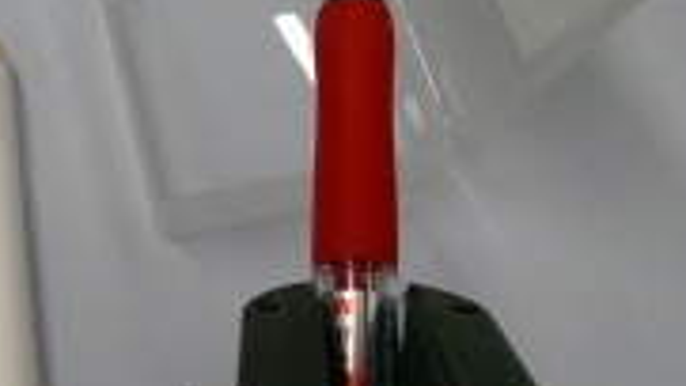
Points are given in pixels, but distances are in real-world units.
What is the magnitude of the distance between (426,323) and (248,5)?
0.159 meters

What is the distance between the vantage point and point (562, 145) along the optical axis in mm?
223

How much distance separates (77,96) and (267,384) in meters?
0.151

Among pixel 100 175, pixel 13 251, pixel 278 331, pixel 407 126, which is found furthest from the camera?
pixel 407 126

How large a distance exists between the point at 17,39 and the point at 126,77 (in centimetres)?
3.1

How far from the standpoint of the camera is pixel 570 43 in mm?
176

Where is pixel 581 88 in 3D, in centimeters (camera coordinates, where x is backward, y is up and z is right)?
(-23.3, 2.7, 6.4)

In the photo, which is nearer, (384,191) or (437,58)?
(384,191)

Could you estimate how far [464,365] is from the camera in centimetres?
7.9

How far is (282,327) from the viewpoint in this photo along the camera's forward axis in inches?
3.37

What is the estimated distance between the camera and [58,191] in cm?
19.3

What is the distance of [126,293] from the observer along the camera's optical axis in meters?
0.184

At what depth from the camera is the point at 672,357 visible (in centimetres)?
19.8

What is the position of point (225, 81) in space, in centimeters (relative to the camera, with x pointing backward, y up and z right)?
(-21.6, 2.8, -3.1)

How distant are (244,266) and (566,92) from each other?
0.334ft

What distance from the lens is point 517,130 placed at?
0.223m

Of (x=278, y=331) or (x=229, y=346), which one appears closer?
(x=278, y=331)

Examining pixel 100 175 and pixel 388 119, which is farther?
pixel 100 175

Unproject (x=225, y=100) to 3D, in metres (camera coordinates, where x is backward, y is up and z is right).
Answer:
(-0.213, 0.023, -0.030)

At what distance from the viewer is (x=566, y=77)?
234 mm

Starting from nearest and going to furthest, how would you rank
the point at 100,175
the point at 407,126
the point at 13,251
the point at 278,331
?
the point at 278,331
the point at 13,251
the point at 100,175
the point at 407,126
